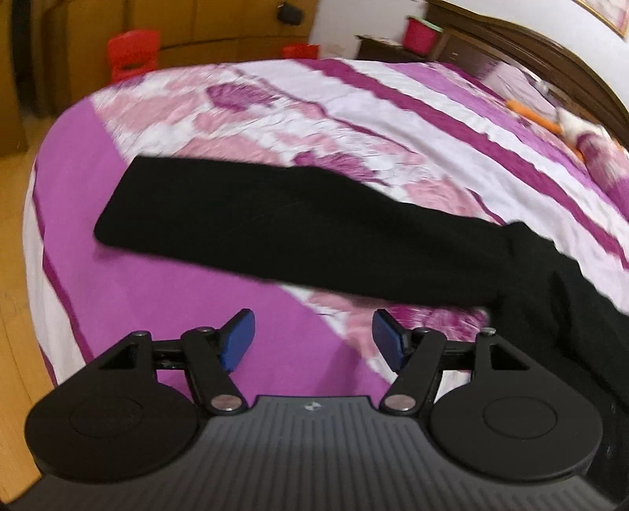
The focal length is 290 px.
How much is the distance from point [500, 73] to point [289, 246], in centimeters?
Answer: 195
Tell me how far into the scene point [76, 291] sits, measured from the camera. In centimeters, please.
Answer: 17
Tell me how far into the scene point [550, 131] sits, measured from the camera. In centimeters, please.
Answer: 104
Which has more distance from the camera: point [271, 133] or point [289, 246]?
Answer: point [271, 133]
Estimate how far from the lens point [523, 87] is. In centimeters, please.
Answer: 126
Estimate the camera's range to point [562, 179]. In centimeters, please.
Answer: 54
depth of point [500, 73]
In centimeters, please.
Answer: 132
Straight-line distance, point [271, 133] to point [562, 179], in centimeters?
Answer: 72
